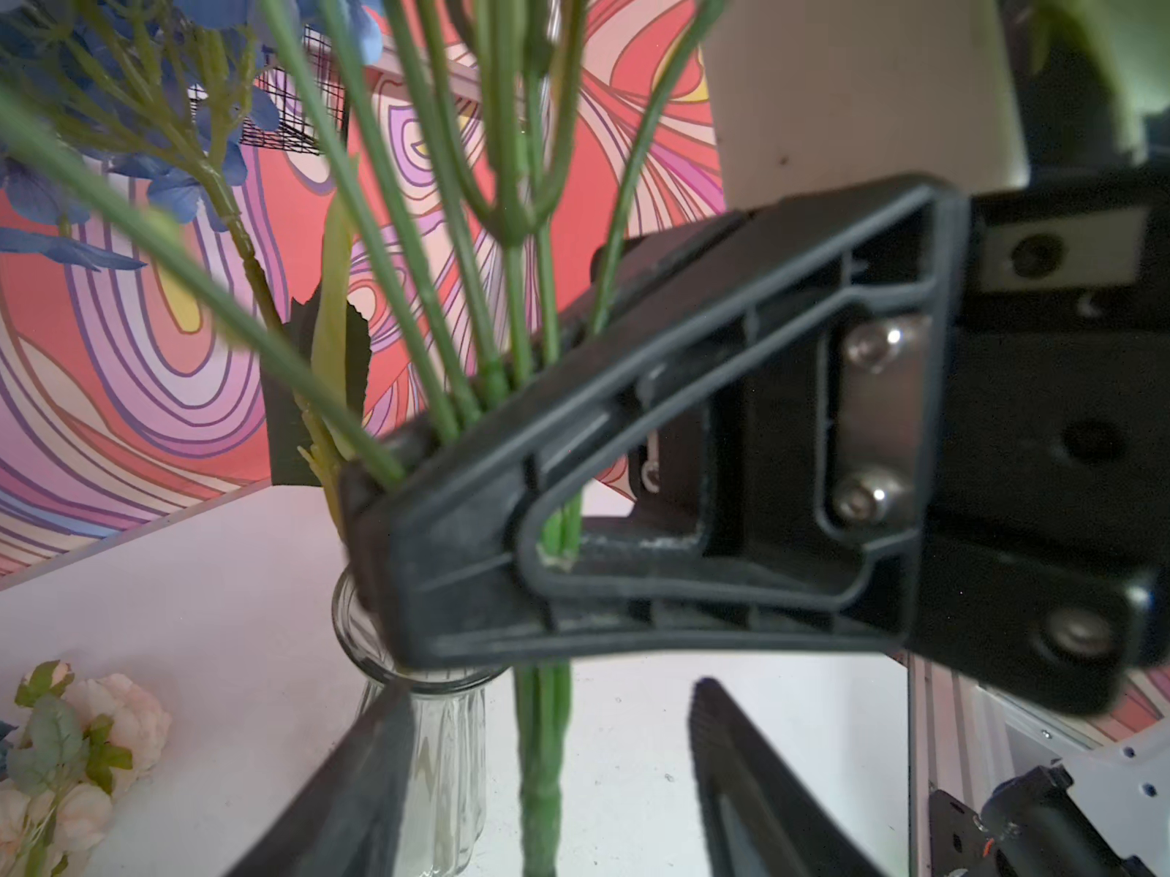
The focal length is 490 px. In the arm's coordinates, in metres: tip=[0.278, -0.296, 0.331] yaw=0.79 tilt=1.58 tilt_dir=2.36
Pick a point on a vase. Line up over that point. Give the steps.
Vase: at (447, 848)
Going straight down, the gripper lands at: (548, 715)
Error right in the picture ≈ -0.002 m
Error up in the picture ≈ 0.112 m (as if seen from straight overhead; perspective puts the point's pixel below the landing spot)
Picture right, in the arm's axes = (cos(yaw), sin(yaw)) = (cos(0.79), sin(0.79)) = (0.704, 0.710)
Picture up, in the arm's axes = (-sin(yaw), cos(yaw)) = (-0.710, 0.704)
Move = error right · picture right + error up · picture up = -0.002 · (0.704, 0.710) + 0.112 · (-0.710, 0.704) = (-0.081, 0.077) m
Target = tip + move = (0.278, -0.296) + (-0.081, 0.077) = (0.197, -0.219) m
Distance to move = √((-0.081)² + 0.077²) = 0.112 m
Lined up already (within 0.02 m)? 0.112 ≥ 0.02, so no
